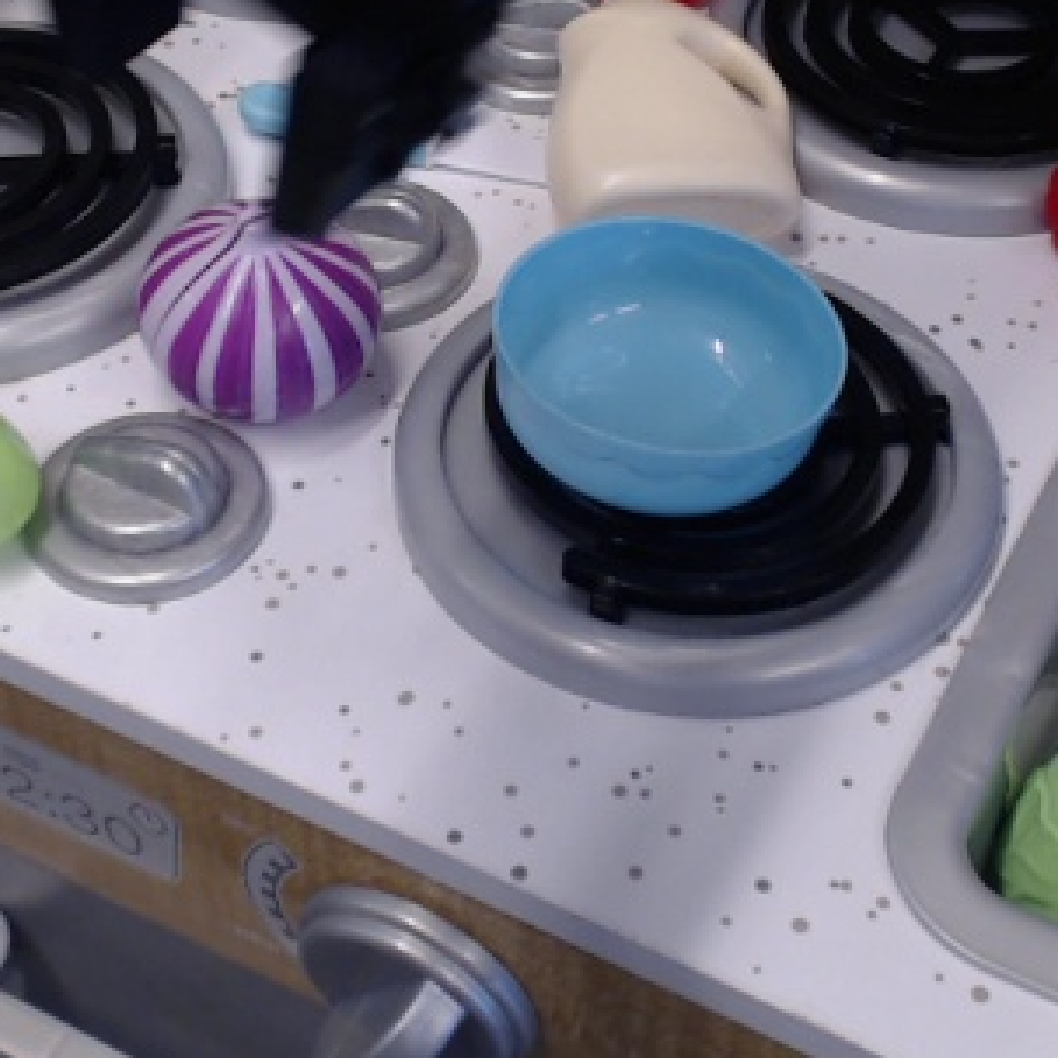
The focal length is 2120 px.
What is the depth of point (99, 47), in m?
0.377
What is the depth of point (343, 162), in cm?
33.6
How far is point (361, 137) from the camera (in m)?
0.331
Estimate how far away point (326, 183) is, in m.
0.343
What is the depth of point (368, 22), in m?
0.323
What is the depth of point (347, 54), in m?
0.323
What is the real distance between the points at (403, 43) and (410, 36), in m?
0.002
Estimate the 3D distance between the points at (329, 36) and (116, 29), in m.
0.066
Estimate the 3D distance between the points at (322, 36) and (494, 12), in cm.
3.1
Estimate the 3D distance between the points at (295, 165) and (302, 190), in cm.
0.5
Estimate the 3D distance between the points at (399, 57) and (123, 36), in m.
0.080
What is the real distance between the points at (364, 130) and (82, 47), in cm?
7.0
